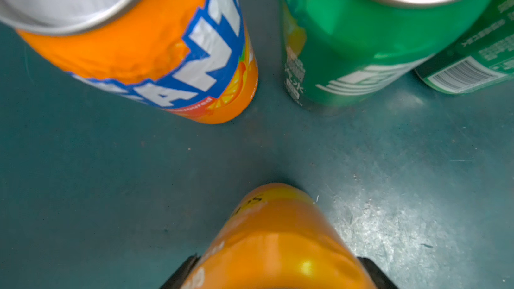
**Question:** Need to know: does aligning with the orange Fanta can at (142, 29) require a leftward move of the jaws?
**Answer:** yes

